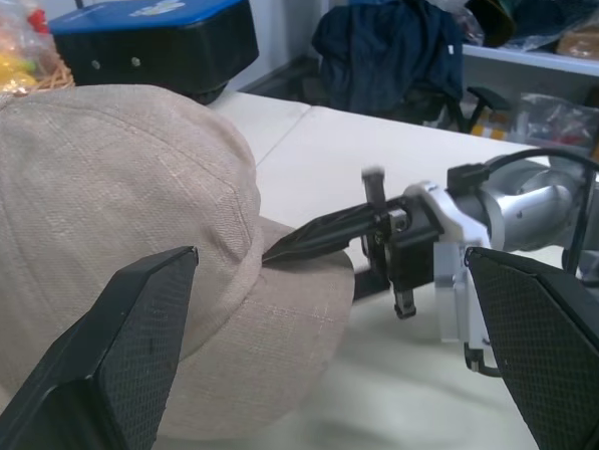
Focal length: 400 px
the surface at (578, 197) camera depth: 253 millimetres
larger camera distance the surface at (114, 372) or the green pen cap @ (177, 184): Not in view
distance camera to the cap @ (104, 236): 136 millimetres
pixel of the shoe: No shoe in view
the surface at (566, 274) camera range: 76 millimetres
